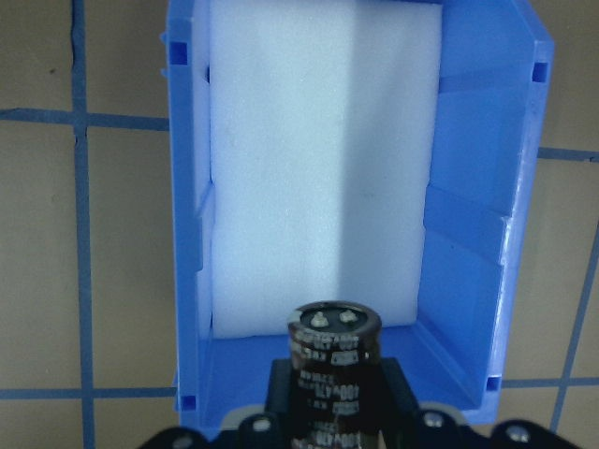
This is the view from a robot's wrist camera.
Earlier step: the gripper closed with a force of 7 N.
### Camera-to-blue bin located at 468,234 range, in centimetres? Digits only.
31.6

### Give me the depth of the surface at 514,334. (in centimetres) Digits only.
44.2

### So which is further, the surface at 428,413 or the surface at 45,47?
surface at 45,47

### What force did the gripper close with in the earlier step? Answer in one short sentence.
The gripper closed with a force of 7 N.

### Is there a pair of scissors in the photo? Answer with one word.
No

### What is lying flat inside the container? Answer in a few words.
A white foam-like sheet

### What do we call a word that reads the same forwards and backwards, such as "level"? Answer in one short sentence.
It is called a palindrome.

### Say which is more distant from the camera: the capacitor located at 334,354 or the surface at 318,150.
surface at 318,150

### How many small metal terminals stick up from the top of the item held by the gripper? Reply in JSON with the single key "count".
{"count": 2}

